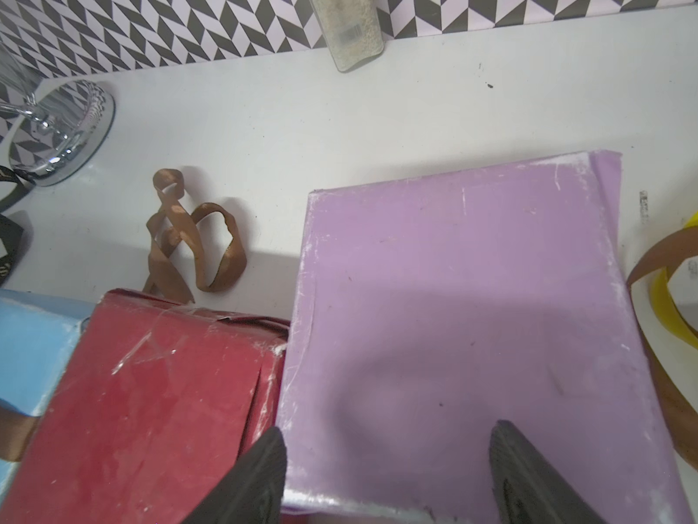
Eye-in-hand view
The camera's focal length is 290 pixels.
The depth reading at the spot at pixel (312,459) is 11 cm.
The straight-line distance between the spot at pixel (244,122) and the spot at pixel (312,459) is 33 cm.
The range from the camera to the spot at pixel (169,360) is 15 cm.
